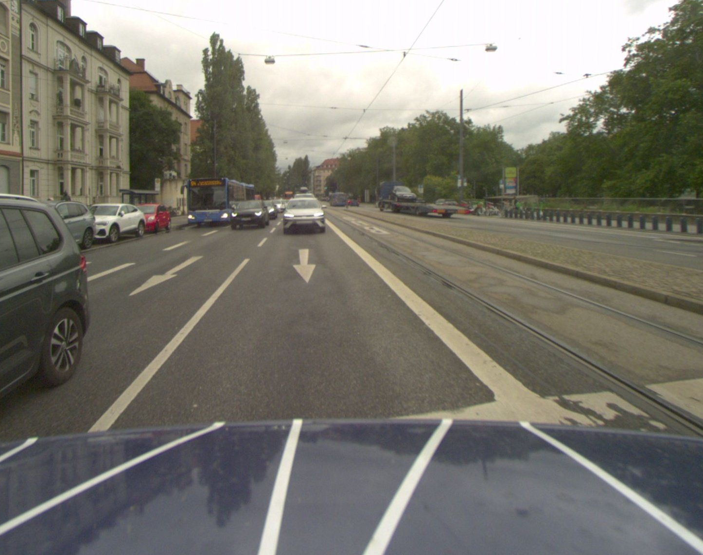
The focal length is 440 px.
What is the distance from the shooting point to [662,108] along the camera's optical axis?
49.8m

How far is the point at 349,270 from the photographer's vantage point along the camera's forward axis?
9557 mm

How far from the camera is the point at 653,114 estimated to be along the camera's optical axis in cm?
5056

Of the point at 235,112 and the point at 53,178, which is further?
the point at 235,112

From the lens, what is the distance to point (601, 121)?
212 ft

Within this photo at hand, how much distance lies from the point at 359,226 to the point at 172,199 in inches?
1160

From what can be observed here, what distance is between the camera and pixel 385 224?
22671mm

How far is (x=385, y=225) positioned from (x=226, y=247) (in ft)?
30.2

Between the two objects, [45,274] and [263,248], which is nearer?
[45,274]

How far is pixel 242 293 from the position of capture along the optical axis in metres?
7.74

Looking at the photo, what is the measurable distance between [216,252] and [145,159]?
44.8 m

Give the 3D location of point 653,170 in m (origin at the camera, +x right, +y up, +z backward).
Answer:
(32.26, 11.97, -51.16)

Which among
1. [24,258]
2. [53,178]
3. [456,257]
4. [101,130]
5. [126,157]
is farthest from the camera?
[126,157]

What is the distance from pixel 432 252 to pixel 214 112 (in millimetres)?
56973

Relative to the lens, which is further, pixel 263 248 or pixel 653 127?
pixel 653 127

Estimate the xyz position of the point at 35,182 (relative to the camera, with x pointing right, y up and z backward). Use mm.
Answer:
(-24698, 7107, -30959)

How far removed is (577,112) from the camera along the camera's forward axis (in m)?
63.1

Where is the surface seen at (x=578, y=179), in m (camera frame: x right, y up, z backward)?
(31.18, 14.04, -64.86)

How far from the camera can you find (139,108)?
4891cm

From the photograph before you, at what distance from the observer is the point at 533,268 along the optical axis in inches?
378

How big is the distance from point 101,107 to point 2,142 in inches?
610

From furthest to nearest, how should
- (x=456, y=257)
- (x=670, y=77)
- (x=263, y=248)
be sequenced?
(x=670, y=77) → (x=263, y=248) → (x=456, y=257)

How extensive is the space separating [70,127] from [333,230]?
27.7 metres
